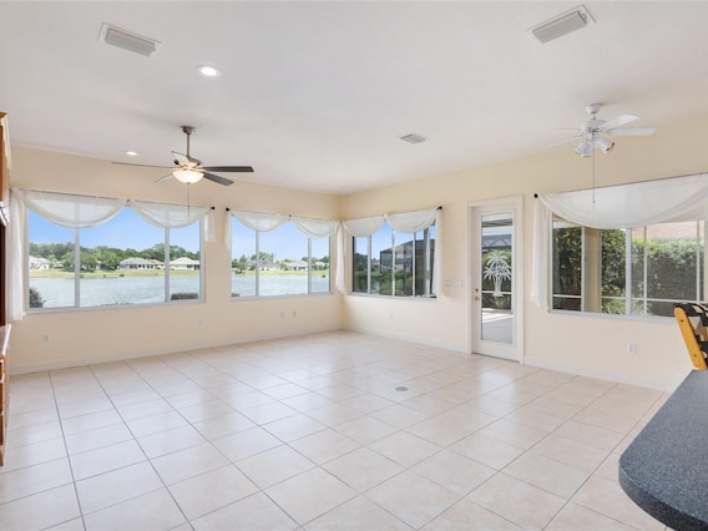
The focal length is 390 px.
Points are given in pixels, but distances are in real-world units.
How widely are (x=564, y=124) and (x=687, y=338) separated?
103 inches

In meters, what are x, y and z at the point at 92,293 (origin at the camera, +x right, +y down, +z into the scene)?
(-3.66, 0.39, 5.44)

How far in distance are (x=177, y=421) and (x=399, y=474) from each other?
2045mm

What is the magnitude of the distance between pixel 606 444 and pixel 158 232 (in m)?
6.11

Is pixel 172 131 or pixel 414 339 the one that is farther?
pixel 414 339

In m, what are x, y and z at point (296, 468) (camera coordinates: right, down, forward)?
(-0.40, 1.40, 2.68)

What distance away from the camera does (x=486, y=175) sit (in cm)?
572

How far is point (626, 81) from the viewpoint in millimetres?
3102

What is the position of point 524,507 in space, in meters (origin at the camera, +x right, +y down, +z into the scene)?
(0.98, 1.40, 2.25)

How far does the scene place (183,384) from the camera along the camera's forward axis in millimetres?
4468

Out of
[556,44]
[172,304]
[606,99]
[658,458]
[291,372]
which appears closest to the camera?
[658,458]

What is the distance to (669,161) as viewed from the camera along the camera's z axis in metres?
4.15

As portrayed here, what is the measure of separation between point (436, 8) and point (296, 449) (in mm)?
3104

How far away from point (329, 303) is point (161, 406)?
452cm

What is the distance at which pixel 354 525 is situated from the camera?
2.10m

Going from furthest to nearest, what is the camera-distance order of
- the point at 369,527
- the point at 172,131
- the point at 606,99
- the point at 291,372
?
the point at 291,372, the point at 172,131, the point at 606,99, the point at 369,527

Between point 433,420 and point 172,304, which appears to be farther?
point 172,304

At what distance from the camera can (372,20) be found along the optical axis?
2.35 meters

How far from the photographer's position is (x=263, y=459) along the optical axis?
2.80 m

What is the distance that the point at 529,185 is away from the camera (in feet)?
17.2

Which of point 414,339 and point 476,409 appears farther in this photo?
point 414,339

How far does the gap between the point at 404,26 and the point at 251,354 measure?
16.1 feet

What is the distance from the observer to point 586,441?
9.96ft
